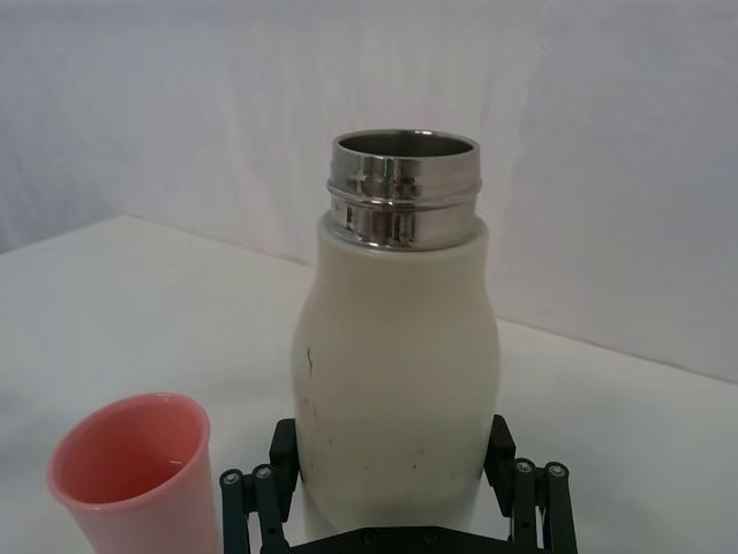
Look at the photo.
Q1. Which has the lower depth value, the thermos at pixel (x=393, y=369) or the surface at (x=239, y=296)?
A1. the thermos at pixel (x=393, y=369)

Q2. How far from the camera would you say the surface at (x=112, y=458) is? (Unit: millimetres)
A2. 230 mm

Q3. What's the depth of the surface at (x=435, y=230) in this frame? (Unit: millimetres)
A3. 112 mm

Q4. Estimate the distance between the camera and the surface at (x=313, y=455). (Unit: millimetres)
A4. 144 mm

